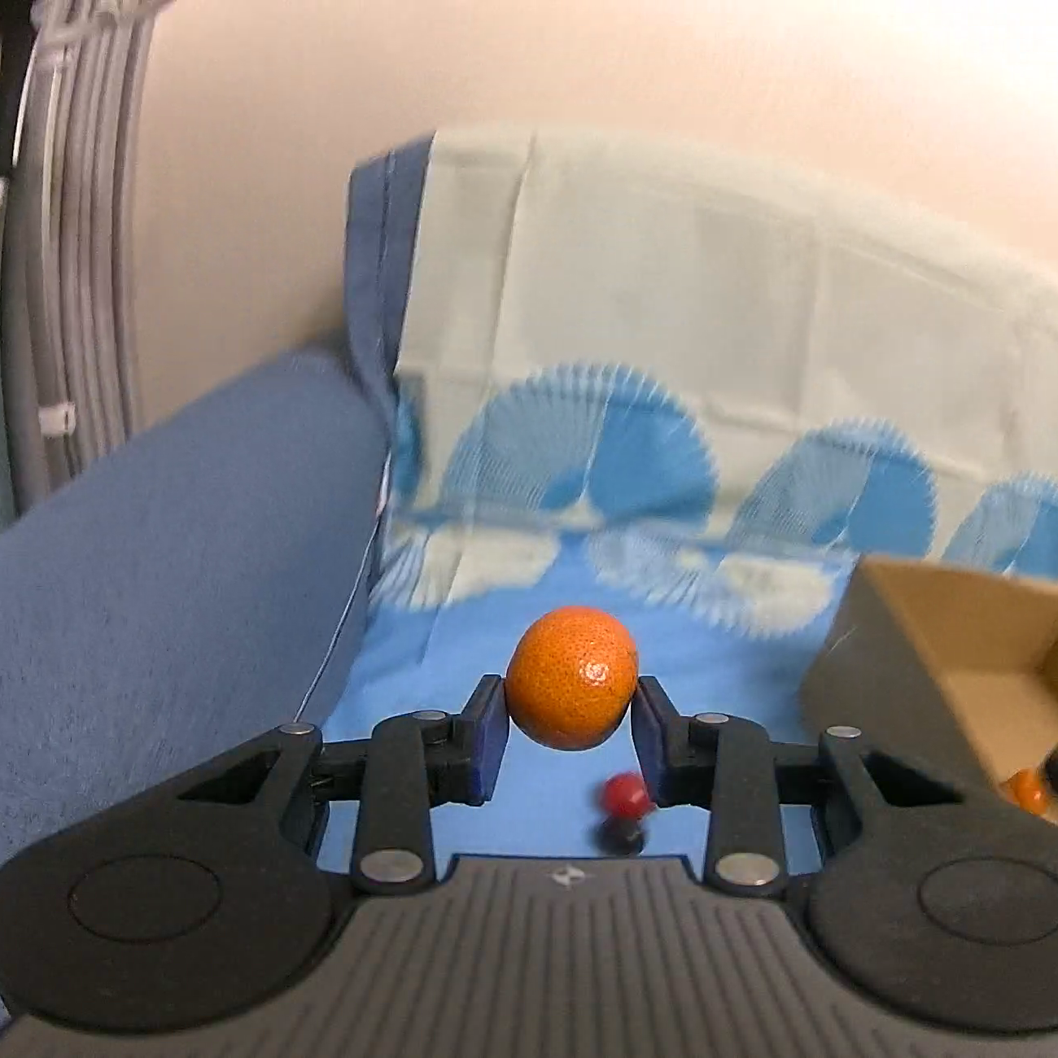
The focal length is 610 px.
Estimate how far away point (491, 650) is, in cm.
46.5
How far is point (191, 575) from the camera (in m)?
0.257
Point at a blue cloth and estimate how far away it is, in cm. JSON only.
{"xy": [158, 615], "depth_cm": 22.6}
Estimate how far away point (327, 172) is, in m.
0.614
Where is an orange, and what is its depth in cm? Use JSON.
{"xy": [570, 681], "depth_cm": 14.0}
